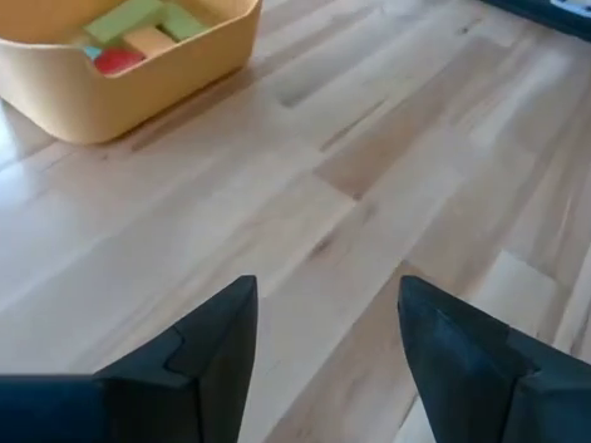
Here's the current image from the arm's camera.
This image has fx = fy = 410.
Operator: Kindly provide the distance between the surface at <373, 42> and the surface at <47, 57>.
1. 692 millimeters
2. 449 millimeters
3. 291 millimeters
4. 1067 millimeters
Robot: 3.
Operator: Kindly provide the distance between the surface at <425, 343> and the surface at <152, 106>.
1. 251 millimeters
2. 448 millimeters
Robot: 1.
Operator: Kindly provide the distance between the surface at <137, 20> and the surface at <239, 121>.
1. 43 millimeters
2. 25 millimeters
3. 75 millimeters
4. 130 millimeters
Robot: 4.
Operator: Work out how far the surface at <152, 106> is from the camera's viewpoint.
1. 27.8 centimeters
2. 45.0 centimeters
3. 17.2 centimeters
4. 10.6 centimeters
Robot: 1.
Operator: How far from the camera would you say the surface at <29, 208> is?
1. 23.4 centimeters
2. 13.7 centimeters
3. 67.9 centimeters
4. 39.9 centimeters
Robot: 1.
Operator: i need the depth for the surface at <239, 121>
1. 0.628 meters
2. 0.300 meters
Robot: 2.
